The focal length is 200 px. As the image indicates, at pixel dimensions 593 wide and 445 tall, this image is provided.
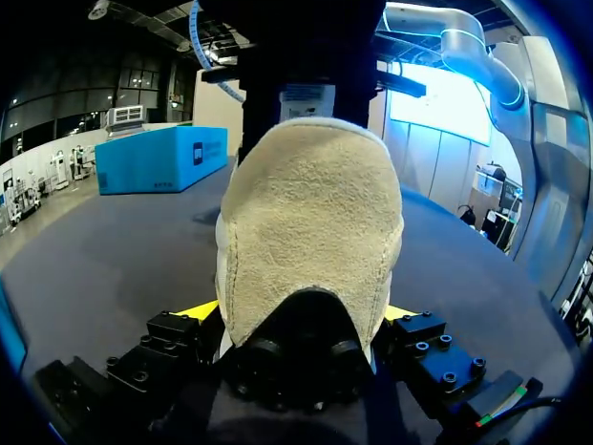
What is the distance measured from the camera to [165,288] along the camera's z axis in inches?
5.43

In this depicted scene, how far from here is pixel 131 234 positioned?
0.206 meters

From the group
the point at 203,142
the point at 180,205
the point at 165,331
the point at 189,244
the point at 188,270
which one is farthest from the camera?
the point at 203,142

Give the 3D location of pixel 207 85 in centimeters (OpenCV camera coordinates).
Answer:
(-117.4, -182.3, 203.3)

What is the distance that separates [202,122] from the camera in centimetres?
224.9

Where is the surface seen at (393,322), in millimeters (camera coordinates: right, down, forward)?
(42, 43, 72)

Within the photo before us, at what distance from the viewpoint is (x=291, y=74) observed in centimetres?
8.6

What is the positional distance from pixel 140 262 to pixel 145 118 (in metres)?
3.545

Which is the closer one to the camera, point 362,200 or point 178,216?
point 362,200

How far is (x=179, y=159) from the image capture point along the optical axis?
350 millimetres

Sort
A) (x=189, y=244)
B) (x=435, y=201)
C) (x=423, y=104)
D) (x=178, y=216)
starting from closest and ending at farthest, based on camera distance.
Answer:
1. (x=189, y=244)
2. (x=178, y=216)
3. (x=423, y=104)
4. (x=435, y=201)

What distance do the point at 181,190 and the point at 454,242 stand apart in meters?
0.530

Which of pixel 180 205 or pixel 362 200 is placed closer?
pixel 362 200

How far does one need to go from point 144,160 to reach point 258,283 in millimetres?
447

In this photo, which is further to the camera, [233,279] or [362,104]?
[362,104]

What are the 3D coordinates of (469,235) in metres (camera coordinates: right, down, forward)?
(0.340, 0.023, 0.289)

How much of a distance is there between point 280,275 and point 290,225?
1.6 centimetres

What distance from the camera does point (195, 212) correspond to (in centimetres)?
28.6

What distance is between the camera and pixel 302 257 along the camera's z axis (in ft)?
0.204

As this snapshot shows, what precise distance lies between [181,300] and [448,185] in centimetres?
292.3

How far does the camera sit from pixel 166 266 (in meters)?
0.164

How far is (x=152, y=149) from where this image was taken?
1.070 feet

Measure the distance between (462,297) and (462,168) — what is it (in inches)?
113.27
